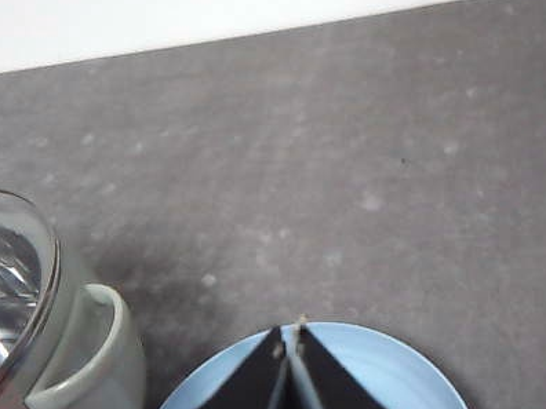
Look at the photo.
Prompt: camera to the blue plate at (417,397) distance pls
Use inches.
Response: 14.0

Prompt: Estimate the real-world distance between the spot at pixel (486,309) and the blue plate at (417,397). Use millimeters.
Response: 81

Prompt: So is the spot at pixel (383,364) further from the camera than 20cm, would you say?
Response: Yes

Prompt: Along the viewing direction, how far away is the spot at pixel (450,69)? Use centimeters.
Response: 61.1

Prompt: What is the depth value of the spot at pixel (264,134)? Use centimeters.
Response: 62.1

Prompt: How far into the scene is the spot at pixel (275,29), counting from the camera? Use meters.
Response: 0.792

